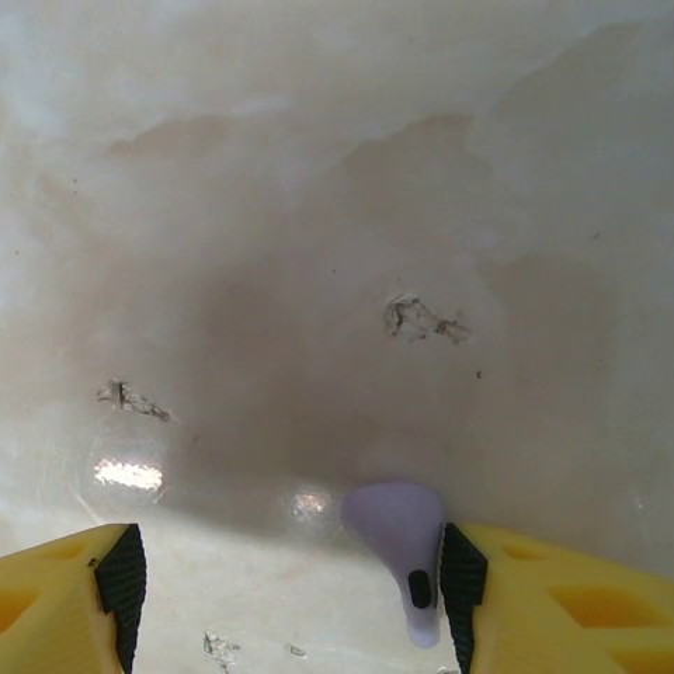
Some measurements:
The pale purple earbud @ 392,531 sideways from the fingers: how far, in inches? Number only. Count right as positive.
0.7
